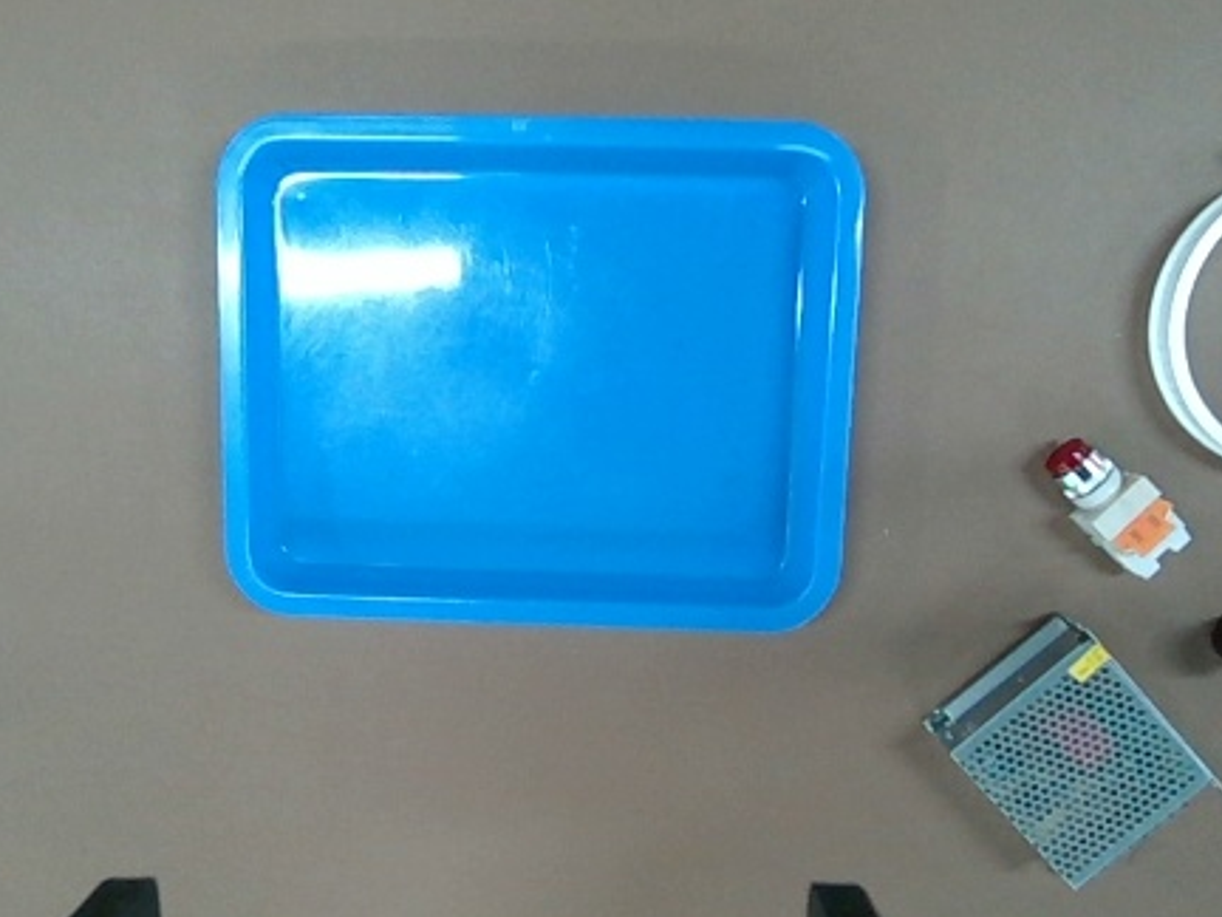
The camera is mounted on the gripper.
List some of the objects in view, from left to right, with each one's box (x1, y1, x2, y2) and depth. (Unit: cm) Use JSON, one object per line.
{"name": "blue plastic tray", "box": [218, 116, 863, 631], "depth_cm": 60.1}
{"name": "metal power supply", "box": [925, 614, 1222, 889], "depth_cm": 58.9}

